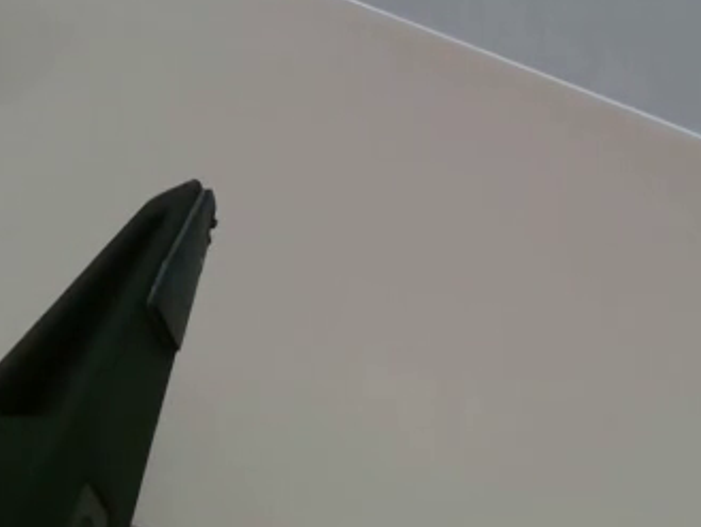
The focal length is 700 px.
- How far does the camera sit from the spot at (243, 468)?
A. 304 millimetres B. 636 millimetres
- A
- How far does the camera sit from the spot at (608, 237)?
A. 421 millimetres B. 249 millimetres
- A
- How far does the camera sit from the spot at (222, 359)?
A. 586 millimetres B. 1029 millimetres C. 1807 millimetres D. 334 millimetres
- D
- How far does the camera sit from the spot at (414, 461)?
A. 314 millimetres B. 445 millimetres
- A
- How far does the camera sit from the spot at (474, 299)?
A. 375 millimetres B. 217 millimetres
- A
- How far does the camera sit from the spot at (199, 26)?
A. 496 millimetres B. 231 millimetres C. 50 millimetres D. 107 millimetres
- A
